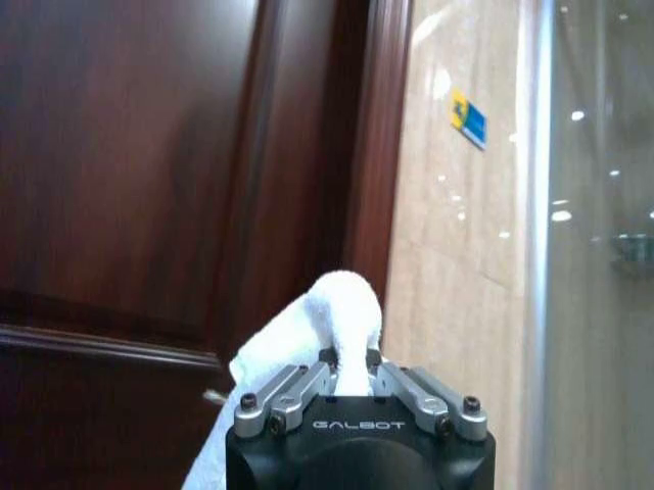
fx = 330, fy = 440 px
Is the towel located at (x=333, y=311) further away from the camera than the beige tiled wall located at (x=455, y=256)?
No.
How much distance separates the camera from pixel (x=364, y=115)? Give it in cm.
54.5 cm.
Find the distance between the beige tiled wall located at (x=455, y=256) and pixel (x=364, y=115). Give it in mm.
293 mm.
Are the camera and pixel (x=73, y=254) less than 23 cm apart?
No.
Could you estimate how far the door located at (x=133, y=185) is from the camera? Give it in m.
0.434 m.
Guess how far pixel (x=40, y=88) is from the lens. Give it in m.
0.385 m.
